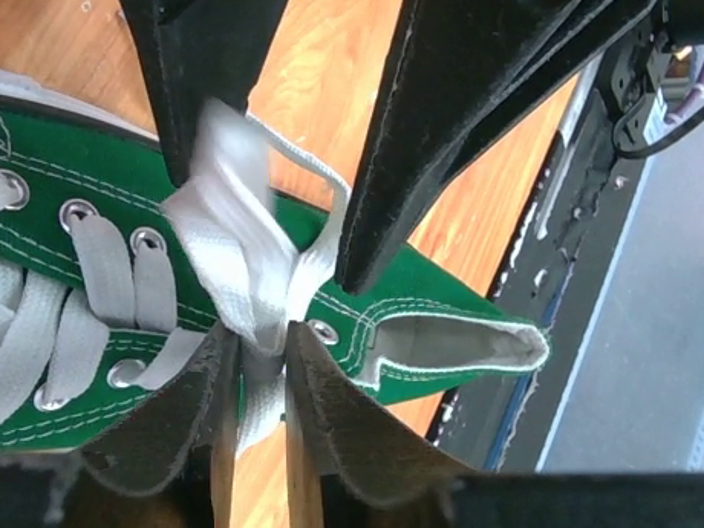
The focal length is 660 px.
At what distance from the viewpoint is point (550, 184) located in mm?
407

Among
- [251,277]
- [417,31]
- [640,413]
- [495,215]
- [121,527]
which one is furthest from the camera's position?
[640,413]

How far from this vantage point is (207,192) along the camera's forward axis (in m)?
0.128

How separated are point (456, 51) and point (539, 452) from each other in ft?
1.294

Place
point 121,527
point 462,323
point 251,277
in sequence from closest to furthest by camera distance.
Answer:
1. point 121,527
2. point 251,277
3. point 462,323

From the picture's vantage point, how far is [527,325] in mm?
239

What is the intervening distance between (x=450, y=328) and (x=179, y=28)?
0.485 feet

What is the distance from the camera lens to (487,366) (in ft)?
0.766

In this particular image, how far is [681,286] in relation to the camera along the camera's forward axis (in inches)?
24.32

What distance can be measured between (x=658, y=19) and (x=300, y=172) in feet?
1.093

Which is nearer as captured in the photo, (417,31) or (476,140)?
(417,31)

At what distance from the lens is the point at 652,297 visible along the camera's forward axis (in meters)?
0.561

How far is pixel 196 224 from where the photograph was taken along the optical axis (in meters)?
0.127

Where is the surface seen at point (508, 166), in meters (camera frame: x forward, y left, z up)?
(0.366, -0.082, 0.052)

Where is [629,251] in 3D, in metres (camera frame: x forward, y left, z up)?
(0.512, -0.201, 0.009)

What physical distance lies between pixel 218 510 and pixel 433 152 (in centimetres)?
6.0

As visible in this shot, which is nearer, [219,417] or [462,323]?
[219,417]

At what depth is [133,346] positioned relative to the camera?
14.6 centimetres

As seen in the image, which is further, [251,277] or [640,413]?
[640,413]

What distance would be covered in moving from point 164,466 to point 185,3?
7.5 centimetres

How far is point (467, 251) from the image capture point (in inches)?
13.68

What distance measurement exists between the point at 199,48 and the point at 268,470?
0.188m

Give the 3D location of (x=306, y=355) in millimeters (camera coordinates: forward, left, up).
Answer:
(120, 9, -17)
